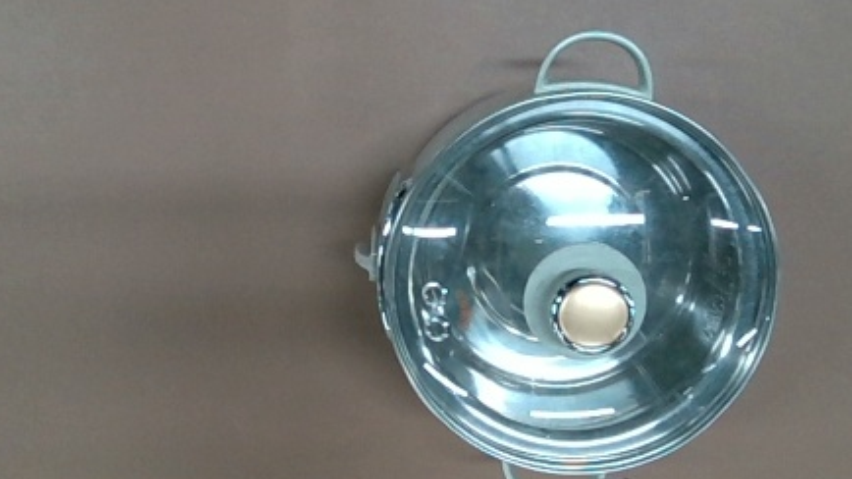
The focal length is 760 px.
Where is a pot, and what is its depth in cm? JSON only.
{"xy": [570, 260], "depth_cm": 44.6}
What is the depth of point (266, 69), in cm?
58.5
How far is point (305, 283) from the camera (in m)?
0.610
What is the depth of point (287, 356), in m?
0.619
